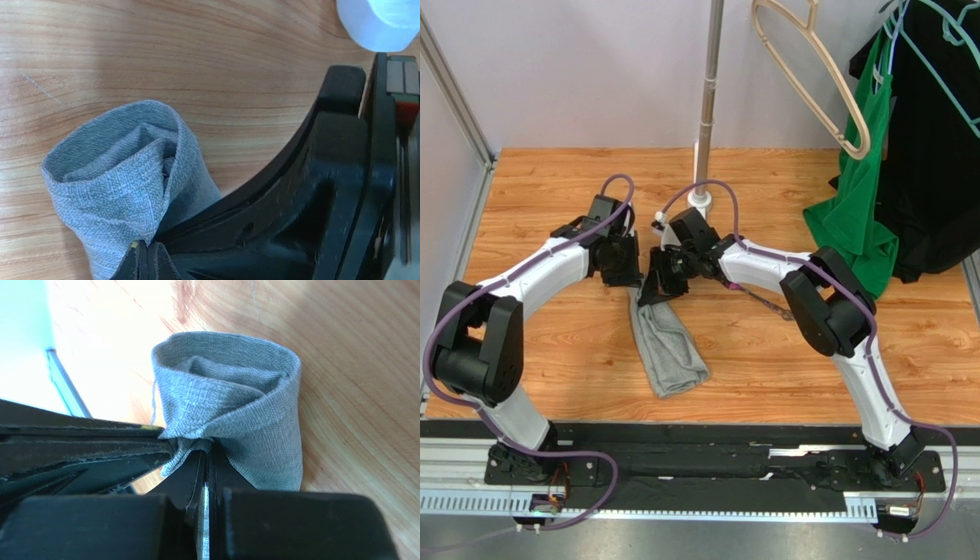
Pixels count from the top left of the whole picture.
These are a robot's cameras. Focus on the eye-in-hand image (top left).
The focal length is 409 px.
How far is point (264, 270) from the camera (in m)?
0.134
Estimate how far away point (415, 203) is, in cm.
8.8
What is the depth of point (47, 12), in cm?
16.0
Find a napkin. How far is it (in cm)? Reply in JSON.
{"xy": [135, 179], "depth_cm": 14.8}
